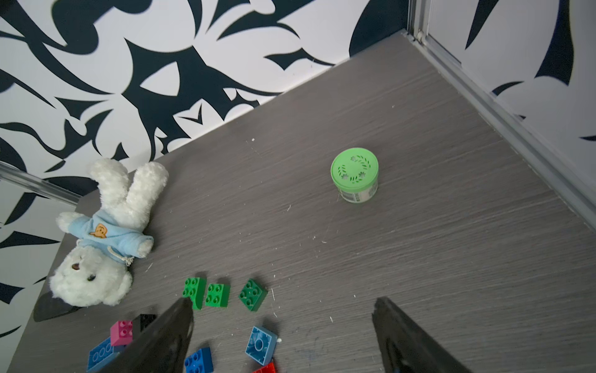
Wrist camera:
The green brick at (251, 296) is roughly 35mm across.
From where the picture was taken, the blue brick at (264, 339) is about 281mm away.
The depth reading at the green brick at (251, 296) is 319mm.
